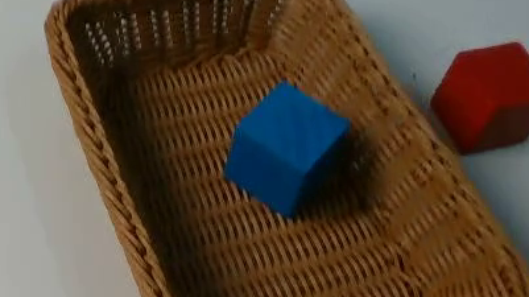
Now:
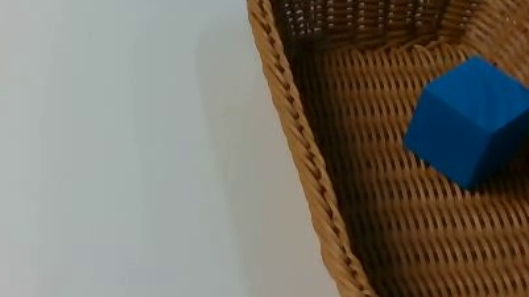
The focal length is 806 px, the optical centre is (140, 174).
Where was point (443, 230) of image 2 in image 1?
[271, 266]
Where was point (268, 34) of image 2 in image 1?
[73, 83]
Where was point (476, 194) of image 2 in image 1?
[298, 221]
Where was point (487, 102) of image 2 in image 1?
[299, 135]
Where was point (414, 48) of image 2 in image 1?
[224, 59]
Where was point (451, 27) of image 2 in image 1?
[257, 32]
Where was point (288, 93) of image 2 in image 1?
[102, 153]
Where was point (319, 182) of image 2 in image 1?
[145, 259]
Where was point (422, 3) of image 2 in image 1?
[226, 12]
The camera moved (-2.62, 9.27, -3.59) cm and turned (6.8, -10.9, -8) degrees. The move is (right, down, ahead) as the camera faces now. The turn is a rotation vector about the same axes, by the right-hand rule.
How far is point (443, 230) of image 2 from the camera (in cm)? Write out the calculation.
Match in image 1: (271, 266)
Lens distortion: small
With the camera's turn undone = (271, 266) rotated by (-6.8, 10.9, 8) degrees = (418, 402)
Disparity in y = 402 - 230 = 172 px
Pixels from centre = 402 - 174 = 228 px
Depth = (focal length * move down - pixels from centre * move ahead) / disparity = (806 * 9.27 - 228 * (-3.59)) / 172 = (7471.62 - (-818.52)) / 172 = 8290.14 / 172 = 48.2 cm
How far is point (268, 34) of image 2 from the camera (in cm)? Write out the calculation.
Match in image 1: (73, 83)
Lens distortion: small
With the camera's turn undone = (73, 83) rotated by (-6.8, 10.9, 8) degrees = (233, 181)
Disparity in y = 181 - 34 = 147 px
Pixels from centre = 181 - 174 = 7 px
Depth = (focal length * move down - pixels from centre * move ahead) / disparity = (806 * 9.27 - 7 * (-3.59)) / 147 = (7471.62 - (-25.13)) / 147 = 7496.75 / 147 = 51.0 cm
